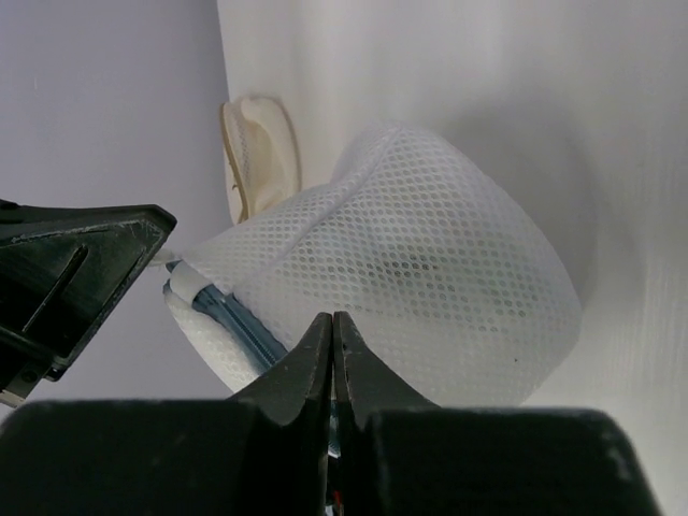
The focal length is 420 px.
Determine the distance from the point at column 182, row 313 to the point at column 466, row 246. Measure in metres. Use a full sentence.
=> The distance separating the point at column 182, row 313 and the point at column 466, row 246 is roughly 0.121 metres.
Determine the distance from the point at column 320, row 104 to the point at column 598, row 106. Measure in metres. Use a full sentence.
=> The distance separating the point at column 320, row 104 and the point at column 598, row 106 is roughly 0.261 metres.
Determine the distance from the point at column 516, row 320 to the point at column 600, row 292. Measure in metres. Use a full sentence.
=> The distance separating the point at column 516, row 320 and the point at column 600, row 292 is roughly 0.058 metres.
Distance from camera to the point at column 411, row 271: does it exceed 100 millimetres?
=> yes
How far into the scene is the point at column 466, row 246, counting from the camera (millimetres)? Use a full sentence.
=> The range from the camera to the point at column 466, row 246 is 172 millimetres.
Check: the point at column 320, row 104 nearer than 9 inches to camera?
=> no
